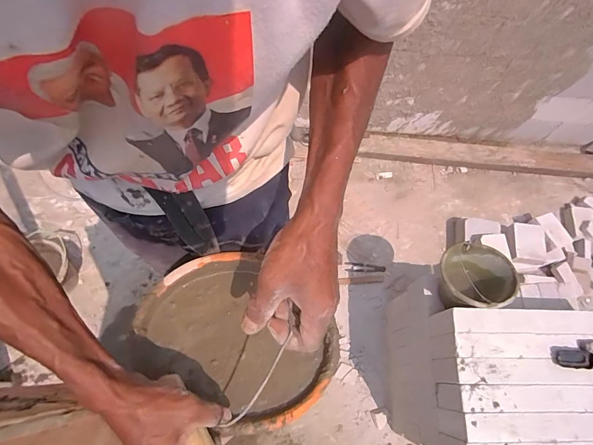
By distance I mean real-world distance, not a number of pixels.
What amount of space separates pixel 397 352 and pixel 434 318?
42.3 cm

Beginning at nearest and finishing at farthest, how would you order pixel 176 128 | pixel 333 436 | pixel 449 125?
1. pixel 176 128
2. pixel 333 436
3. pixel 449 125

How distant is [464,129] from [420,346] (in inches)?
54.85

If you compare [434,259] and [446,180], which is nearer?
[434,259]

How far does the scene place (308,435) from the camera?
1.61 metres

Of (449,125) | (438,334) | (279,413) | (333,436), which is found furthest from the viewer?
(449,125)

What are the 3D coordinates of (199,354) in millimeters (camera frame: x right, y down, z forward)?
(-129, 179, 490)

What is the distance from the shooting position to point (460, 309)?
1067 millimetres

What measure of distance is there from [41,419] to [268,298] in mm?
428

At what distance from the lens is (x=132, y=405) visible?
1.169ft

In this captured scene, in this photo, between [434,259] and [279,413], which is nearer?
[279,413]

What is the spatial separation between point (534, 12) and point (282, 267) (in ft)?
5.70

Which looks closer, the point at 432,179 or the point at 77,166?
the point at 77,166

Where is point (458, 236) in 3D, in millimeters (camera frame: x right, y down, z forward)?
(878, 79, 1913)

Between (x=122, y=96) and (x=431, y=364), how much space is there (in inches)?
49.05

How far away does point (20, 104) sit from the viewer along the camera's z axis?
24.3cm

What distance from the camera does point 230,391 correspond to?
0.47 meters

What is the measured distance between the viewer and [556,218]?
6.339 feet

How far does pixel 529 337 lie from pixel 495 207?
1.22 m

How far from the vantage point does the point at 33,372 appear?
1.74 metres

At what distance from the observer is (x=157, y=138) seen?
27.5 centimetres

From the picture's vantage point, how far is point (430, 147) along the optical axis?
2.18 m

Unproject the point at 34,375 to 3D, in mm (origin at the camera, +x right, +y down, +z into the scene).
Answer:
(-1202, 713, 1731)
